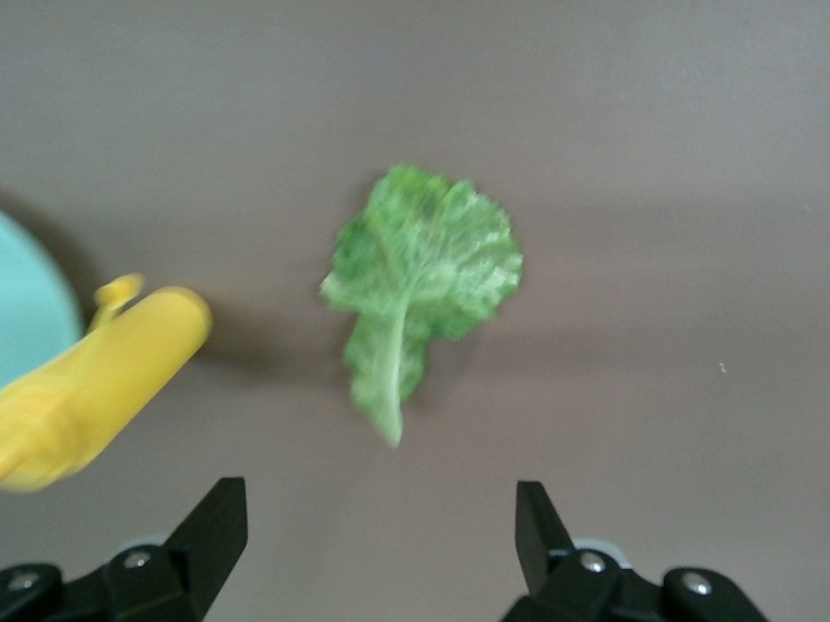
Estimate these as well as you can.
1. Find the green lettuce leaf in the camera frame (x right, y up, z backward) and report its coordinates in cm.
0.7, 3.2, -31.4
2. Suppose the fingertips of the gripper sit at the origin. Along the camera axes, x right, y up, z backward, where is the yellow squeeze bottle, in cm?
-13.5, 1.9, -4.2
